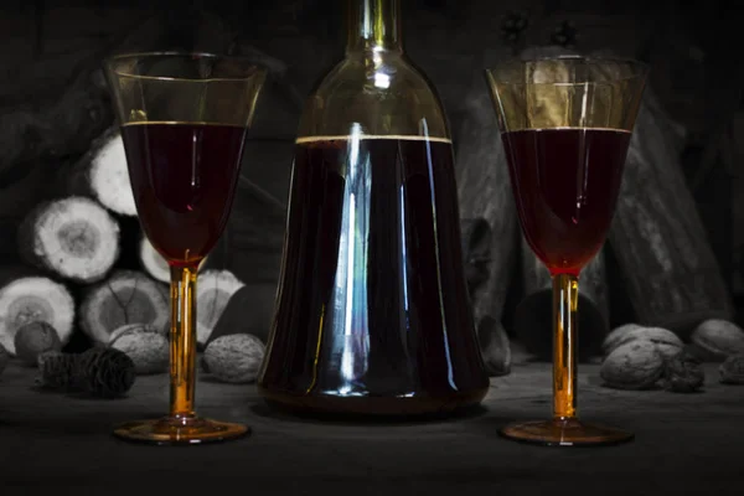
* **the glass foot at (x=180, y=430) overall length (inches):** 2.3
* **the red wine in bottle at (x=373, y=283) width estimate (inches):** 3.2
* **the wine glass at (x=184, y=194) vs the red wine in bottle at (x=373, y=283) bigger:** wine glass
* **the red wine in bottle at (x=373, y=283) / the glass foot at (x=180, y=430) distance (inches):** 4.3
